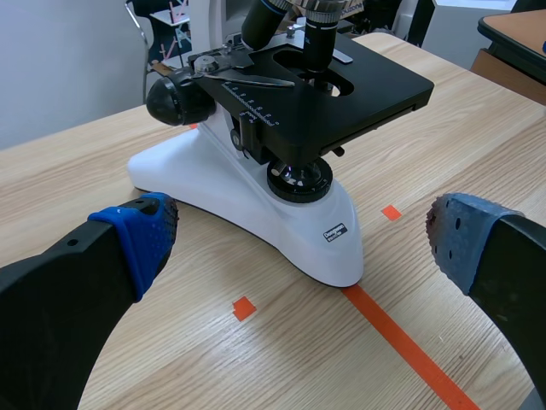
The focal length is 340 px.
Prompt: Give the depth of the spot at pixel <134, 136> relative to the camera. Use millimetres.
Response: 494

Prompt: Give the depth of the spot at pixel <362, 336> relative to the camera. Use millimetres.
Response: 311

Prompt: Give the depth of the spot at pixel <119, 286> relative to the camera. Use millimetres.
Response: 91

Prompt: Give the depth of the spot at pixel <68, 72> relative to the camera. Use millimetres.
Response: 1189

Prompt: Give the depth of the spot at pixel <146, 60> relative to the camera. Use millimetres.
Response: 1226

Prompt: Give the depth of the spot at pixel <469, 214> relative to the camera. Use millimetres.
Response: 94

